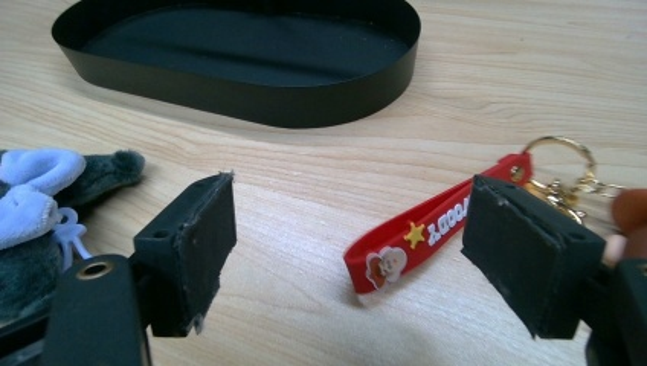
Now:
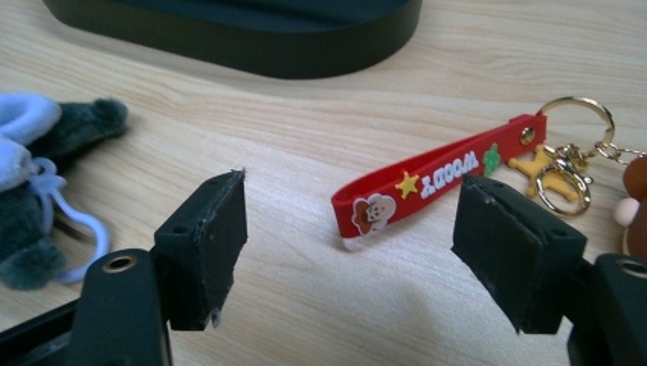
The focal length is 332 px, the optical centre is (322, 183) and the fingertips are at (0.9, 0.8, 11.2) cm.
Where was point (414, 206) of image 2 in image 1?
[423, 255]
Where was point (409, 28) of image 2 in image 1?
[405, 79]
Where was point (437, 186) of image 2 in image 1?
[442, 232]
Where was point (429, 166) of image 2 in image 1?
[433, 214]
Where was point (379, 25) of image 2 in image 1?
[377, 78]
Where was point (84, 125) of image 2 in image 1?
[105, 176]
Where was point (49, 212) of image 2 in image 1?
[69, 259]
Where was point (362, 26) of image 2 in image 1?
[361, 79]
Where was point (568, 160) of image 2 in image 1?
[559, 196]
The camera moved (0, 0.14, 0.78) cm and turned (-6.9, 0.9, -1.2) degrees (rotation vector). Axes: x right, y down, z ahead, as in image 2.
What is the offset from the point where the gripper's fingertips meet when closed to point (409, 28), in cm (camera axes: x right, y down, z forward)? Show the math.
In image 1: (405, 79)
Lens distortion: small
Without the rotation = (405, 79) rotated by (6.9, -0.9, 1.2) degrees = (406, 35)
Disparity in y = 35 - 28 = 7 px, too small to triangulate
Depth: about 19.8 cm
Right of the camera: about 5.3 cm
Down from the camera: about -9.4 cm
From the fingertips = (right, down, depth) - fingertips = (5.3, -9.4, 19.8) - (0.9, 0.8, 11.2) = (4.4, -10.2, 8.6) cm
Between the fingers? no
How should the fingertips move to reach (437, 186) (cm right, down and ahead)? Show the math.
In image 1: (442, 232)
Lens distortion: small
Without the rotation = (442, 232) rotated by (6.9, -0.9, 1.2) degrees = (434, 194)
Disparity in y = 194 - 186 = 8 px, too small to triangulate
Depth: about 13.2 cm
Right of the camera = (x - centre x) * depth / focal length = (437 - 322) * 13.2 / 332 = 4.6 cm
Down from the camera = (y - centre y) * depth / focal length = (186 - 183) * 13.2 / 332 = 0.1 cm
From the fingertips = (right, down, depth) - fingertips = (4.6, 0.1, 13.2) - (0.9, 0.8, 11.2) = (3.7, -0.7, 2.0) cm
Between the fingers? no
